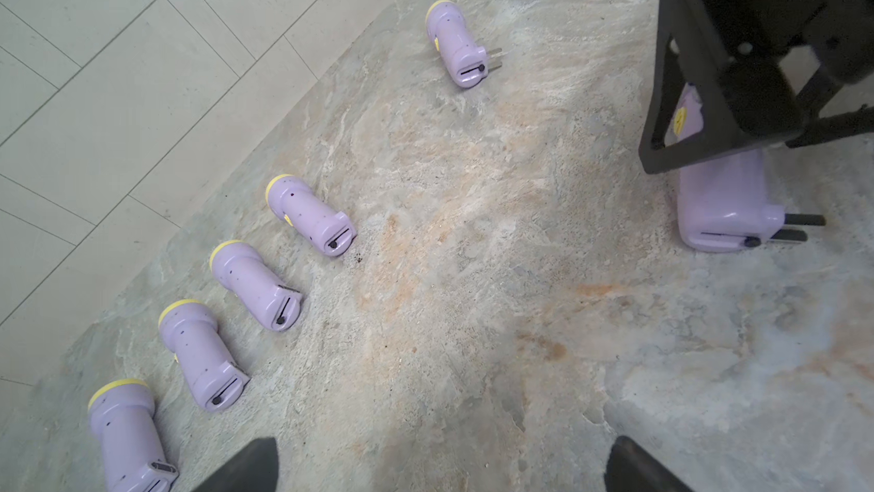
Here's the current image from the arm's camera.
forward distance from the jaw tips along the gripper's pointing direction to the purple flashlight seen at (316, 220): 22.5 cm
L/R of the purple flashlight seen at (316, 220) w.r.t. gripper: Left
L/R offset from the gripper to the smooth lilac plastic flashlight seen at (271, 300): Left: 14.0 cm
